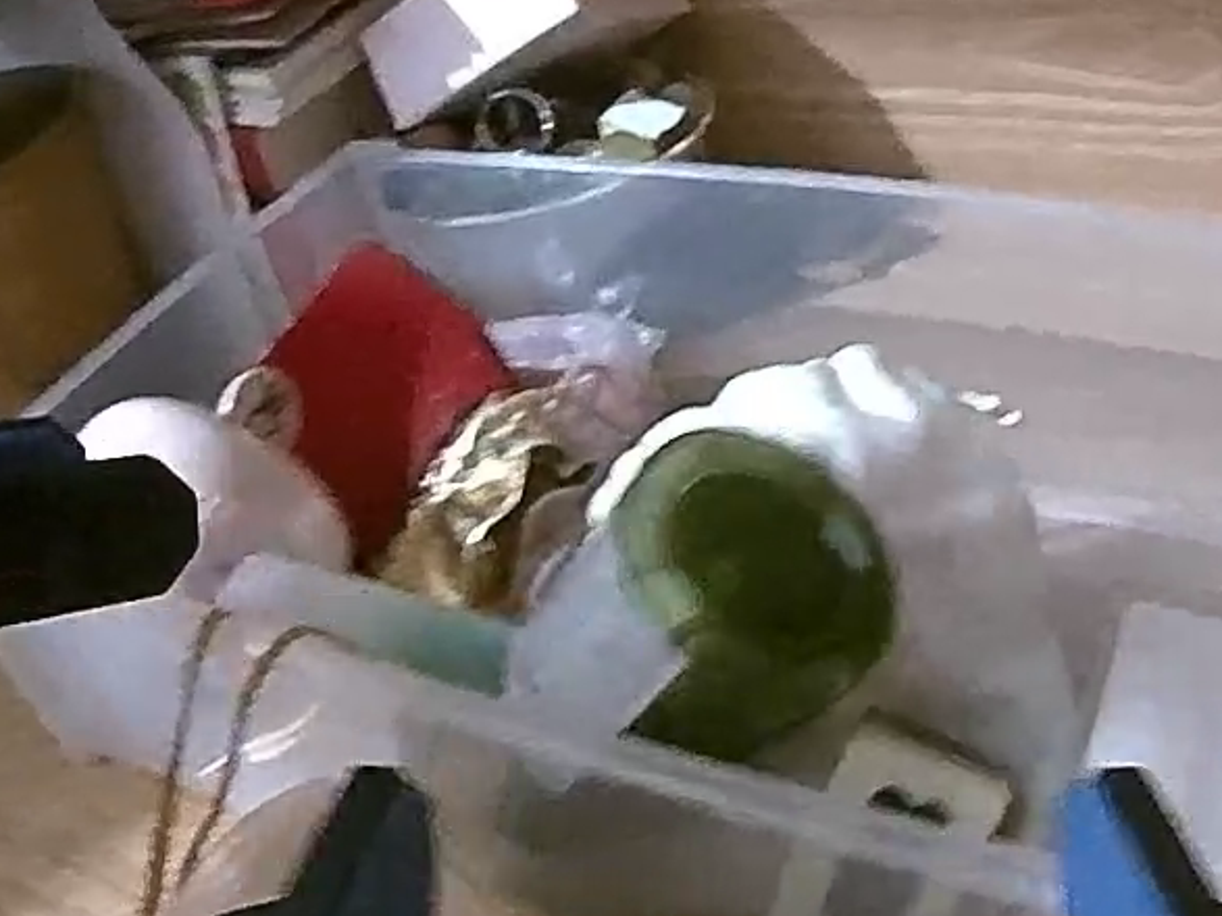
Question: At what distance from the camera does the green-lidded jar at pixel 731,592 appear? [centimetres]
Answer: 16.0 cm

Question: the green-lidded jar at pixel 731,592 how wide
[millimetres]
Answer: 37 mm

